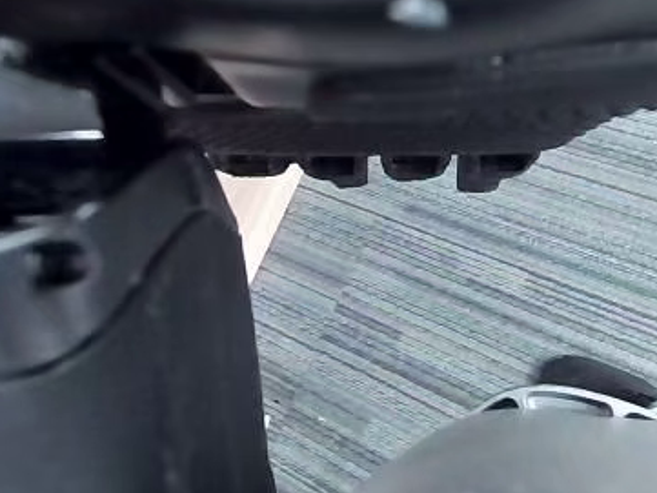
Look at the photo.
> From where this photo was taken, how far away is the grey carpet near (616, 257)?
23.0 inches.
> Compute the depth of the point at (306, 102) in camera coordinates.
2.5 inches.
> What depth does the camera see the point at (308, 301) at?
27.7 inches.
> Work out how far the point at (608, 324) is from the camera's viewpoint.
22.4 inches.
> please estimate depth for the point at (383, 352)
25.6 inches.
